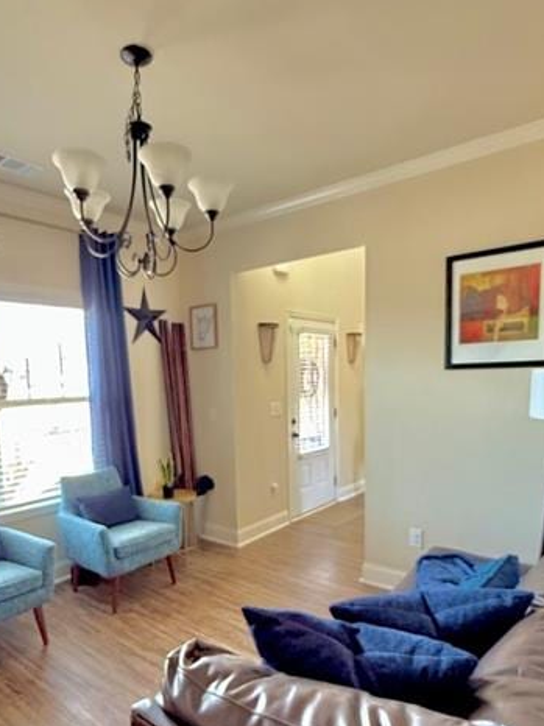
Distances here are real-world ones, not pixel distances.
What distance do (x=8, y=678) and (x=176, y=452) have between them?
7.90ft

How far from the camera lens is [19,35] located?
6.69 feet

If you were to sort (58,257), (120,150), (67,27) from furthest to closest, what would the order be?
1. (58,257)
2. (120,150)
3. (67,27)

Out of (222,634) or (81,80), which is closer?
(81,80)

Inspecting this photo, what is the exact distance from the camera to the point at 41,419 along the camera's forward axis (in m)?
3.62

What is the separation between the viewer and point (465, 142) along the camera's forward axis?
3.28 metres

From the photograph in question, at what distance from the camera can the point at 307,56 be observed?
233 centimetres

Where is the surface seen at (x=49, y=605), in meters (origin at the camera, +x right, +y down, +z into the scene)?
(-1.54, 1.68, 3.19)

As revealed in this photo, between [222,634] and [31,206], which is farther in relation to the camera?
[31,206]

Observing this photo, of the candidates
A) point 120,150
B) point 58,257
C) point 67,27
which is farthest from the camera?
point 58,257

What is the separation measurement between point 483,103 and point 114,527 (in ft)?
10.8

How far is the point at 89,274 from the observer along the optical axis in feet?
12.8

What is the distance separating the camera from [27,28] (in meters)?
2.01

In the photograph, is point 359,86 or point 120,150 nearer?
point 359,86

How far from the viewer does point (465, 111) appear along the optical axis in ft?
9.51

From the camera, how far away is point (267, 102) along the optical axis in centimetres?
267

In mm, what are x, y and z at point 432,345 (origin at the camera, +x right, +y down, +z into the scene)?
(1018, -82, 3436)

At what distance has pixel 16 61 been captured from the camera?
219cm

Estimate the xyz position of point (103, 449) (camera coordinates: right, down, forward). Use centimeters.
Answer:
(-134, 70, 386)

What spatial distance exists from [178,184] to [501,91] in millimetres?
1657

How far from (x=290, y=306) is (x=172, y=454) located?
1855 mm

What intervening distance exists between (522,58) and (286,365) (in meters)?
3.08

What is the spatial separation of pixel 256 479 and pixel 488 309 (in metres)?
2.48
